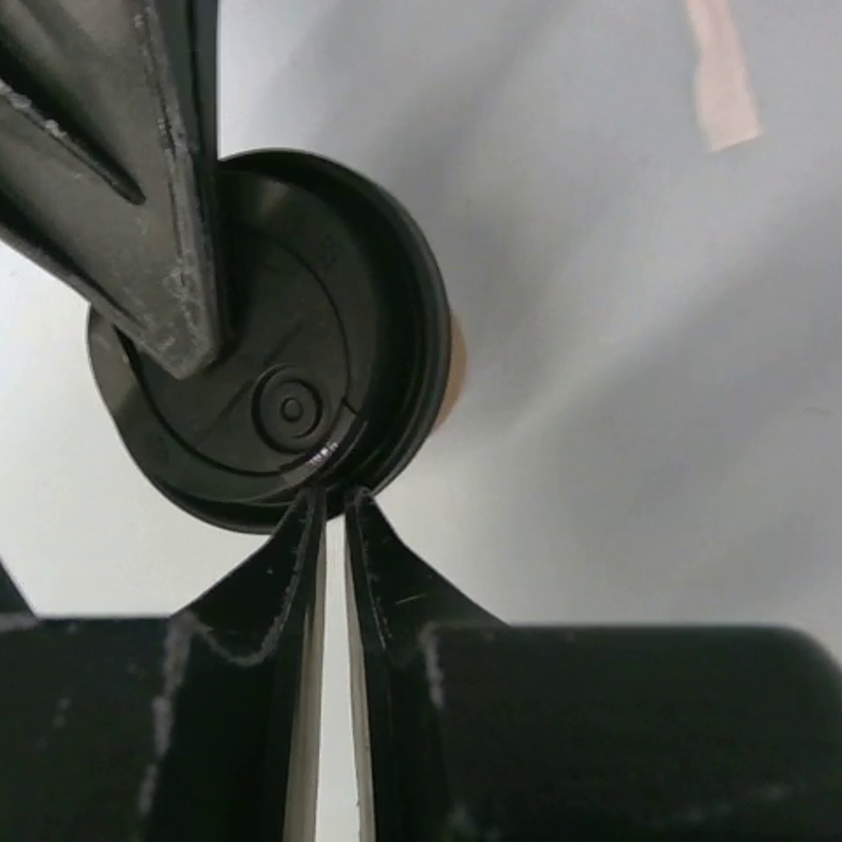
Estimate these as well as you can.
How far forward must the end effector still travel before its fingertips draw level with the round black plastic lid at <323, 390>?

Close to 0.016 meters.

